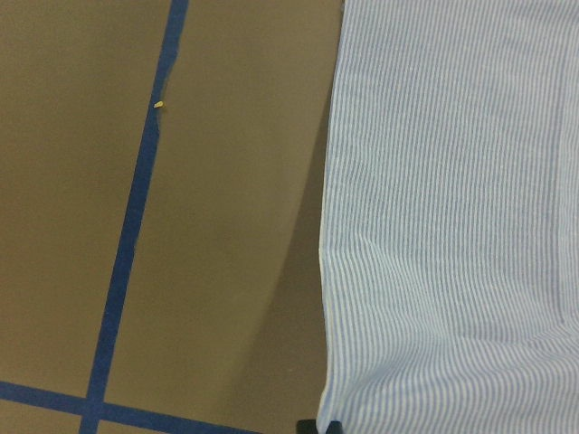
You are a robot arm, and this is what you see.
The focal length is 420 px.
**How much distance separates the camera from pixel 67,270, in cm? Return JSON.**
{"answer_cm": 23.5}

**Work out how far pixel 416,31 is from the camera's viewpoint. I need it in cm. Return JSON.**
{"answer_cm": 23.9}

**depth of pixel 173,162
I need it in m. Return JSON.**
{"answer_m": 0.238}

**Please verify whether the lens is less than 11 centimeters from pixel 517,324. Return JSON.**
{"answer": false}

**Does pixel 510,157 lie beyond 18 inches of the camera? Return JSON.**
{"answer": false}

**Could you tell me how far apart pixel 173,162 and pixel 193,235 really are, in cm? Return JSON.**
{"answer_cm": 4.3}

